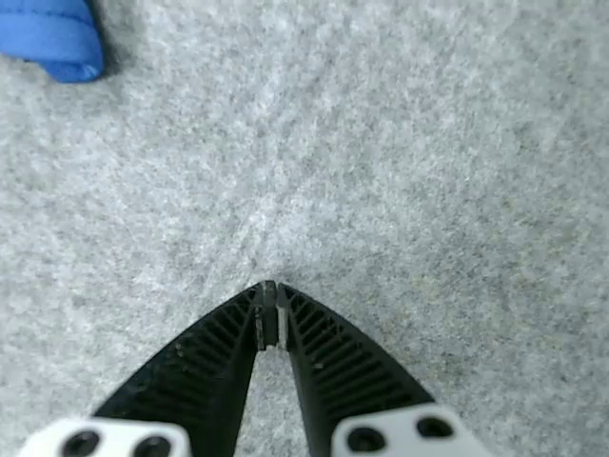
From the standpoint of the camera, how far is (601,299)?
12.4 cm

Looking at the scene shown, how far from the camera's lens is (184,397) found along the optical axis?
0.084m

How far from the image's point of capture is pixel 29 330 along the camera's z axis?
0.134m

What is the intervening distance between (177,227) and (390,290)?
2.55 inches

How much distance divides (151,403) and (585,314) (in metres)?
0.119

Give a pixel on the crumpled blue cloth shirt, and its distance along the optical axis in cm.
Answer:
[53,42], 10.1 cm

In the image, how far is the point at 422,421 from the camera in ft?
0.249

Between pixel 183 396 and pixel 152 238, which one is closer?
pixel 183 396

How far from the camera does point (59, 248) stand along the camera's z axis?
0.130 m

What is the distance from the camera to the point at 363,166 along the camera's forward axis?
0.397ft

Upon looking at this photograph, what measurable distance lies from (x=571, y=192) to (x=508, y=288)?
0.102 feet

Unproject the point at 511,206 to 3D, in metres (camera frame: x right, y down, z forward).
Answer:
(0.061, -0.005, 0.121)

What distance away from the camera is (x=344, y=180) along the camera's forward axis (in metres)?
0.122

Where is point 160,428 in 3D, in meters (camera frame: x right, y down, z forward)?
(-0.022, 0.035, 0.073)

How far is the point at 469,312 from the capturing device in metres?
0.126

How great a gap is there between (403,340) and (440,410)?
1.98 inches

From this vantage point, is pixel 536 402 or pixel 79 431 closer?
pixel 79 431
